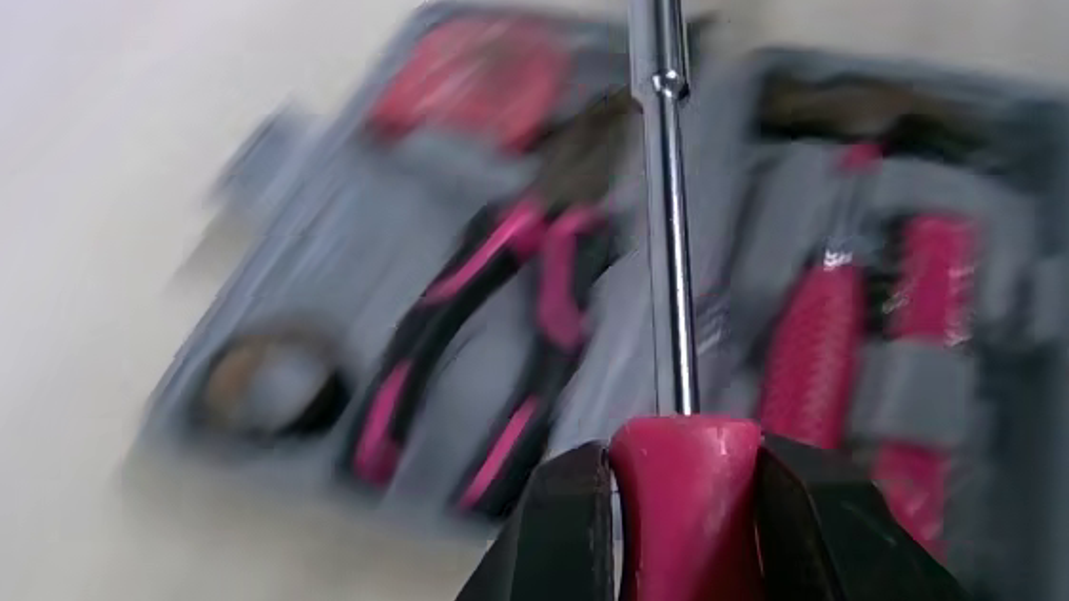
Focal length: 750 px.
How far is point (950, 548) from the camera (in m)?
0.181
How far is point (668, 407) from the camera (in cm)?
10.0
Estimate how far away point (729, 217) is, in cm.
23.0
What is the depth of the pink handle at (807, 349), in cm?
20.1
